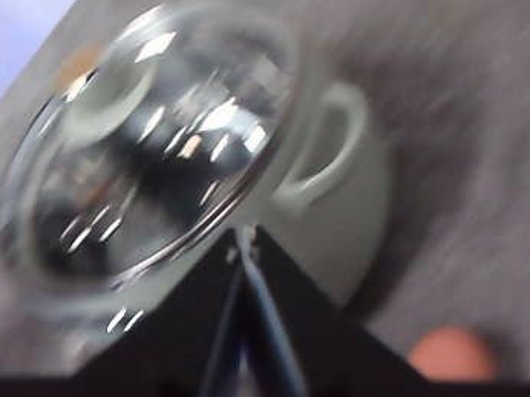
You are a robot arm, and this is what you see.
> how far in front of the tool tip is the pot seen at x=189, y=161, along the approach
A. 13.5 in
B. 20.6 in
A.
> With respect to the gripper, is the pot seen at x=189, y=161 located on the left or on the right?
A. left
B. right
A.
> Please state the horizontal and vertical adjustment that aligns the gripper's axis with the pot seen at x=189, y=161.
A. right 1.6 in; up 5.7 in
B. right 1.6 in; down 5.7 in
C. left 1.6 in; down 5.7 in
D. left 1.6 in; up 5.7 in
C.
